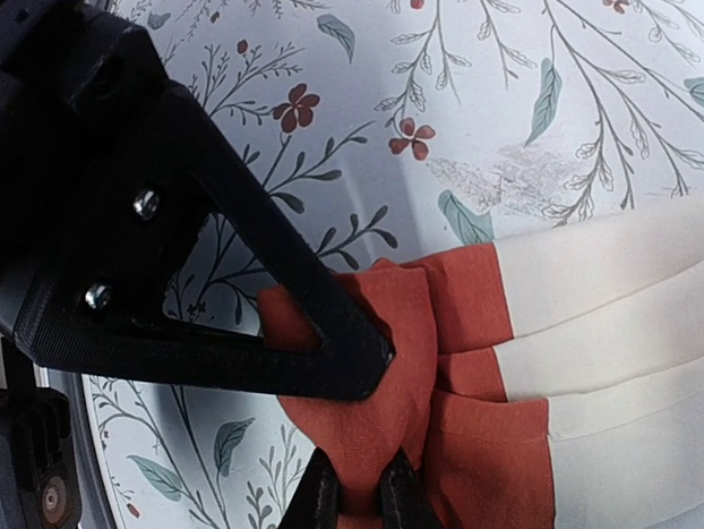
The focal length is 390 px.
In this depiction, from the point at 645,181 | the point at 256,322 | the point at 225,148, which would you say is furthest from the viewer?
the point at 256,322

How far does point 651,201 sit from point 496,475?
0.09m

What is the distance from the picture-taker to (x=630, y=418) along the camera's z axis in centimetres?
8.3

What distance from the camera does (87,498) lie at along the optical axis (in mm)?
148

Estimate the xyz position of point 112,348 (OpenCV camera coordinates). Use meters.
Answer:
(-0.046, 0.016, 0.063)

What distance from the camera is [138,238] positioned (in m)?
0.07

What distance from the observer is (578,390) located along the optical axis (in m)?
0.09

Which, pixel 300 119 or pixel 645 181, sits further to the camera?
pixel 300 119

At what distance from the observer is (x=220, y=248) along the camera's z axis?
13.4 cm

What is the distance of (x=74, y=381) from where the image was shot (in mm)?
155

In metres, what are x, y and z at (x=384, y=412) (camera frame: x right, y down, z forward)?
(0.007, 0.033, 0.082)

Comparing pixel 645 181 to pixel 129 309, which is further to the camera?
pixel 645 181

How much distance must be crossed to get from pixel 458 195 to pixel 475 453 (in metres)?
0.07

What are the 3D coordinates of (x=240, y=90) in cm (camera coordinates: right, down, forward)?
(-4.6, -7.2, 14.4)

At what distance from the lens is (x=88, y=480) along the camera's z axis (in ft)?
0.48

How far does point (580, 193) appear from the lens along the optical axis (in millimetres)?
99

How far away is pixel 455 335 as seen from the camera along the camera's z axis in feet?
0.33

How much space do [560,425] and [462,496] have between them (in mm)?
34

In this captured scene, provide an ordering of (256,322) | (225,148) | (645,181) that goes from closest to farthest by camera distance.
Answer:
(225,148) < (645,181) < (256,322)

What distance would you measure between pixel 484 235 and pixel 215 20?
0.539 ft

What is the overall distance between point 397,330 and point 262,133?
0.303 ft

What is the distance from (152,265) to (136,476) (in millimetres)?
125
